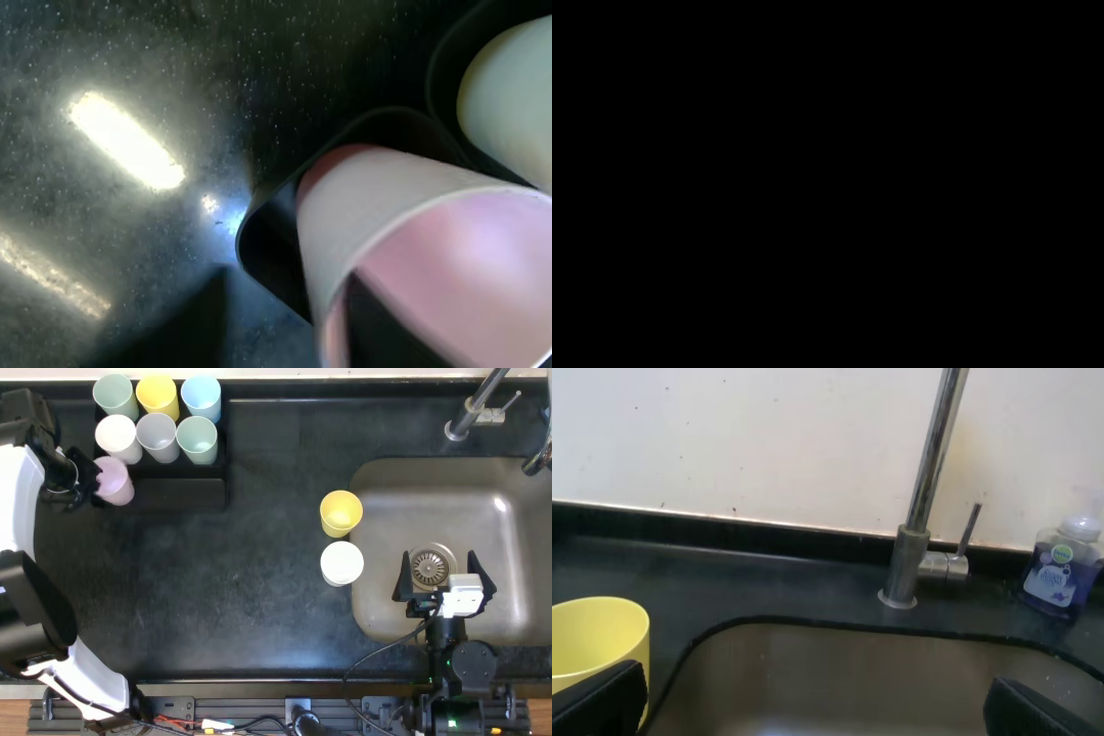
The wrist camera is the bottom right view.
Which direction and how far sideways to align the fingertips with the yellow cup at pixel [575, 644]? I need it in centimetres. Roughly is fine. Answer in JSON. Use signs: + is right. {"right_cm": -17}
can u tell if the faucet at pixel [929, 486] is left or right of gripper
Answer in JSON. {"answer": "right"}
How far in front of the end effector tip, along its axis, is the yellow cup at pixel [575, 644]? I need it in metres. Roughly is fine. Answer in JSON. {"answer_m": 0.11}
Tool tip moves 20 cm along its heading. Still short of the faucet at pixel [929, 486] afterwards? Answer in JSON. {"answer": true}
